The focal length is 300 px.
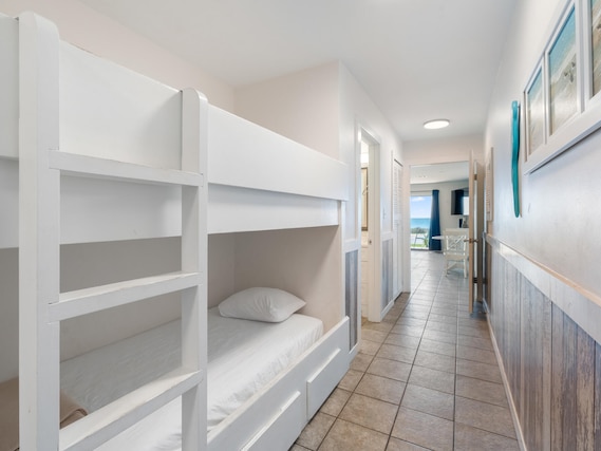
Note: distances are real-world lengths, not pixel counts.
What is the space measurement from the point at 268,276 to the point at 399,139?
3.10 meters

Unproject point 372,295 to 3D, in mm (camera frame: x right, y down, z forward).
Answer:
(805, 789, 3414)

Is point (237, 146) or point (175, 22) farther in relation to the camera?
point (175, 22)

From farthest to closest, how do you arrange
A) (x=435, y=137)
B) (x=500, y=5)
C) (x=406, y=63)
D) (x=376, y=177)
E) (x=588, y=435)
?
(x=435, y=137)
(x=376, y=177)
(x=406, y=63)
(x=500, y=5)
(x=588, y=435)

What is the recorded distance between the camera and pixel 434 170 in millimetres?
7292

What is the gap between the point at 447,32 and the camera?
1.97 metres

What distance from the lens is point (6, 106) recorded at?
0.52 m

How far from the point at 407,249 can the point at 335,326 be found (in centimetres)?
295

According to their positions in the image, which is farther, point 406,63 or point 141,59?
point 406,63

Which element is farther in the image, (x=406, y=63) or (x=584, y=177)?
(x=406, y=63)

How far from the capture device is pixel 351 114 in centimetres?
252

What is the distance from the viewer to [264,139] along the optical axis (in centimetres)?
125

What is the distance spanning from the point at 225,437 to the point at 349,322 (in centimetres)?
143

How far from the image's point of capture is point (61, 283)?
1.49m

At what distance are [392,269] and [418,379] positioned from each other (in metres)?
1.91

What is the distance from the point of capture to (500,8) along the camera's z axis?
1767mm

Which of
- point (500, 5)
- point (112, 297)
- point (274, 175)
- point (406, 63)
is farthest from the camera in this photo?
point (406, 63)

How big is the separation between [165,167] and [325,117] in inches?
66.6

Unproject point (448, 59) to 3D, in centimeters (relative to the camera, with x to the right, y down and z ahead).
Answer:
(112, -126, 231)

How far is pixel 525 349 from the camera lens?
1.48 m

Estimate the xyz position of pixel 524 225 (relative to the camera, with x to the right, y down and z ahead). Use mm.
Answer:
(1114, 0, 1541)

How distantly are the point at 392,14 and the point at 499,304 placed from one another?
2.27 meters

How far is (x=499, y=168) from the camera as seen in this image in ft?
8.10
